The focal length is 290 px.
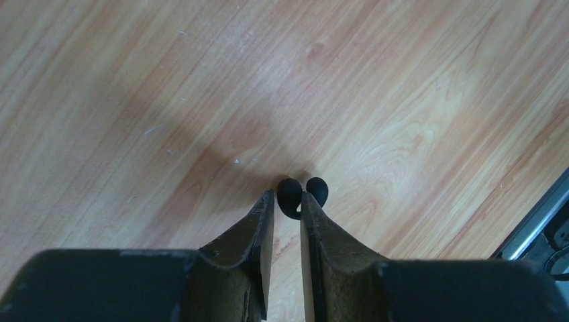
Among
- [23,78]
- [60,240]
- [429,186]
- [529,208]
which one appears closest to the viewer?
[23,78]

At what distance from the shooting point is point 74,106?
0.108 meters

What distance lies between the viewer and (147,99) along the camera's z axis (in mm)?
116

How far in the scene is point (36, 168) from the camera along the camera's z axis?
11.0cm

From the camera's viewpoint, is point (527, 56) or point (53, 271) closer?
point (53, 271)

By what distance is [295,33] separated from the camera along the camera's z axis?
129 millimetres

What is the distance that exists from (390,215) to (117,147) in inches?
6.48

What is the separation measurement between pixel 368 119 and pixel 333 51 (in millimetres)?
42

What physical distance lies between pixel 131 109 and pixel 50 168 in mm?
38

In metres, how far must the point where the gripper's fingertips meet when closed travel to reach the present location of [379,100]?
0.073

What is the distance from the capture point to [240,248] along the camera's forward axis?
0.258 ft

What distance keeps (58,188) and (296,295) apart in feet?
0.477

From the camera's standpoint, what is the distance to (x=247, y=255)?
0.073 metres

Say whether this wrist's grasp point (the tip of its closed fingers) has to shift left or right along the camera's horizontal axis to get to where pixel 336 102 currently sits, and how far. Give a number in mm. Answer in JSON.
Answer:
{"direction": "right", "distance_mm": 25}

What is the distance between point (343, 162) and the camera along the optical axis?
0.542ft

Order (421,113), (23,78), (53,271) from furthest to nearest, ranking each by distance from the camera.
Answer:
1. (421,113)
2. (23,78)
3. (53,271)

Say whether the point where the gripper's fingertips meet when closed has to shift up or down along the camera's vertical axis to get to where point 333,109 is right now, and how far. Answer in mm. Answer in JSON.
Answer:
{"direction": "up", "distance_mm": 45}

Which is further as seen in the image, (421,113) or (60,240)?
(421,113)

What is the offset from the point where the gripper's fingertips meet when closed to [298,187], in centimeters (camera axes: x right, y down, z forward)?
(0.6, -0.5, 0.2)

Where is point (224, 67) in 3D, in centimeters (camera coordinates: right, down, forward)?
(-2.8, -4.1, 12.3)

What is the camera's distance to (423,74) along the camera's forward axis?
16.4 cm

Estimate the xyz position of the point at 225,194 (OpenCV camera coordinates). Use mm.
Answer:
(-32, 15, 145)

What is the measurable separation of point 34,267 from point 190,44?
101mm

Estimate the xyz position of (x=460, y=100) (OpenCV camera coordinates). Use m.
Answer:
(0.108, -0.040, 0.182)

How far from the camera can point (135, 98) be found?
0.376ft

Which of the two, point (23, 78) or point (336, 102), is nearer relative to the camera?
point (23, 78)

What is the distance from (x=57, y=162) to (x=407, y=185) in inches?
7.38
